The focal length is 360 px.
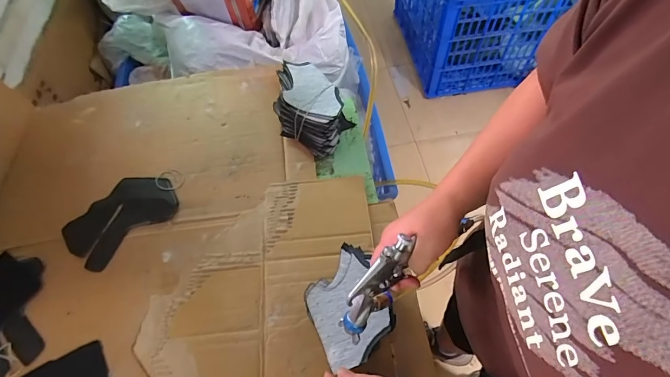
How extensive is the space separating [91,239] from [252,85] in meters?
0.431

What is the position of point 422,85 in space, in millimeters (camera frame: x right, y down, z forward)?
(441, -522, 1843)

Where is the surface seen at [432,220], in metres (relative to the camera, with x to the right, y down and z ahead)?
(0.104, 0.034, 0.389)

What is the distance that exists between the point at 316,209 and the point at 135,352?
13.63 inches

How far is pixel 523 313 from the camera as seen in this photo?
0.838 feet

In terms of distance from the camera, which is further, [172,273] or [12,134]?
[12,134]

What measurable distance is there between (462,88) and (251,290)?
1527 millimetres

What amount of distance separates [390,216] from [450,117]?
1.227 m

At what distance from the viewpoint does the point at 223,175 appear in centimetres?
67.4

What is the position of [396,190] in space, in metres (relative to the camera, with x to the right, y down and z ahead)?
(0.151, 0.006, 0.885)

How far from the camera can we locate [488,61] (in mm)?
1613

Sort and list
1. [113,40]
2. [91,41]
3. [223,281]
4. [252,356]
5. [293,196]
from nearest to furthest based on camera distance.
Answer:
[252,356]
[223,281]
[293,196]
[113,40]
[91,41]

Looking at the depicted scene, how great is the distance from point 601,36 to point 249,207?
1.748ft

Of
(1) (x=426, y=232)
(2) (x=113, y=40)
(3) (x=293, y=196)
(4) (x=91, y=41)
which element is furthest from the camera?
(4) (x=91, y=41)

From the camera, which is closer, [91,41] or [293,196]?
[293,196]

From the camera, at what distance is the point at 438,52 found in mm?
1531

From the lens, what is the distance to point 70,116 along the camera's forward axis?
2.498 ft

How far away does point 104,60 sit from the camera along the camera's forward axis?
3.693ft

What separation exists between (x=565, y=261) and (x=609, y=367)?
60mm

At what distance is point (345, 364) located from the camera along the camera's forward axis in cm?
43.2

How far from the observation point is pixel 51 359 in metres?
0.518

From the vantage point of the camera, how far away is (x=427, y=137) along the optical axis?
164.1cm

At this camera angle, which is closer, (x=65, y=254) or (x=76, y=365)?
(x=76, y=365)
